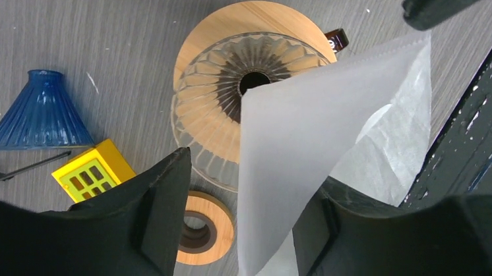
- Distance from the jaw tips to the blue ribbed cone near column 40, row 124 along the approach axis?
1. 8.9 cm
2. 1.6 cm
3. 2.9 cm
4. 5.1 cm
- 1. 8.9 cm
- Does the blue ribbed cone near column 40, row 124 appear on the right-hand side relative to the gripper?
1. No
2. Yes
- 1. No
